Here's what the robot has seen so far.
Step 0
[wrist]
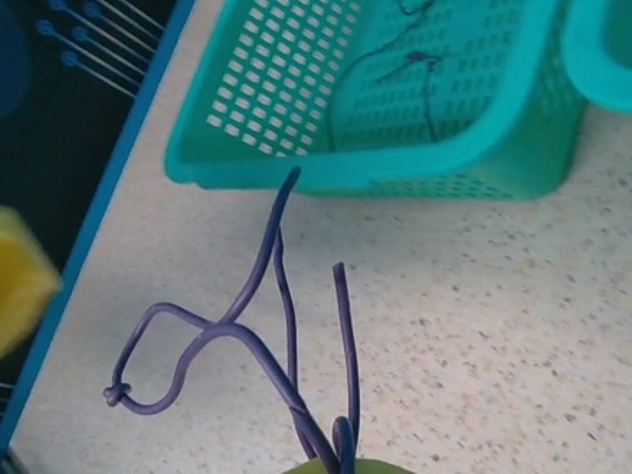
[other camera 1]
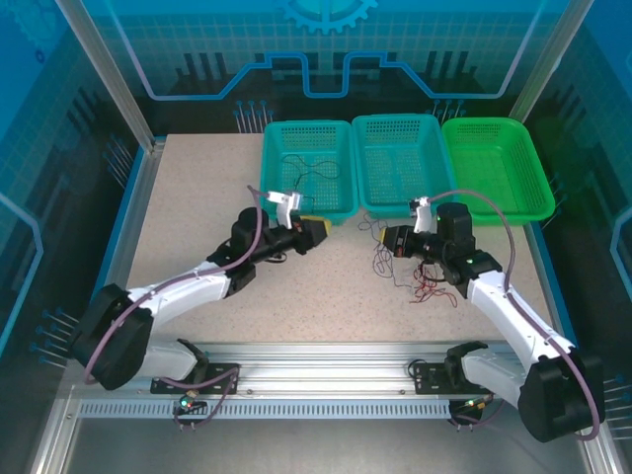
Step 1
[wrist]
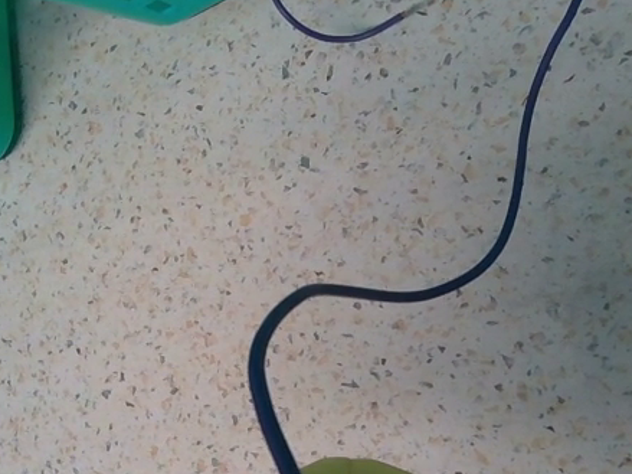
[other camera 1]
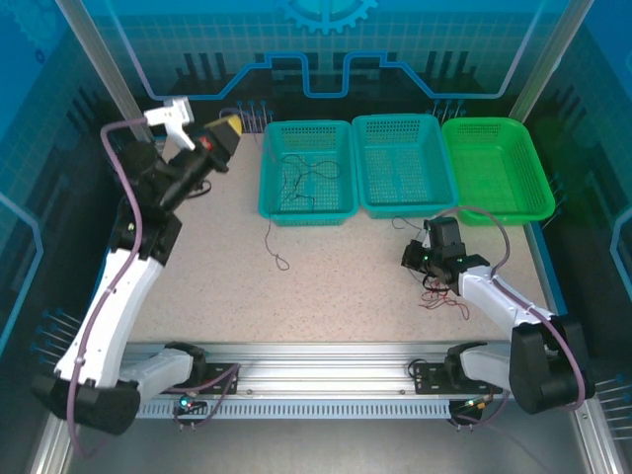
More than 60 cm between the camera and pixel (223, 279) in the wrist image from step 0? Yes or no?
No
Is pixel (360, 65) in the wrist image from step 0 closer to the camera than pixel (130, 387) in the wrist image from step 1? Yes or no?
No
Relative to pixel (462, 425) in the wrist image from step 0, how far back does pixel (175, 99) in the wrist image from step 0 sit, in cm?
42.3
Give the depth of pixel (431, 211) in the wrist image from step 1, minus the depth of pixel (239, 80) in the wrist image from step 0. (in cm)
-24.7
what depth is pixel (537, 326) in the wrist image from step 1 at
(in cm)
13.7
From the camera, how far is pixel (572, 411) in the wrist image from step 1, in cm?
13.0
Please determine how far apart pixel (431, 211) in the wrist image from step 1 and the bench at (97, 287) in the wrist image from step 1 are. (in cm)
12.9
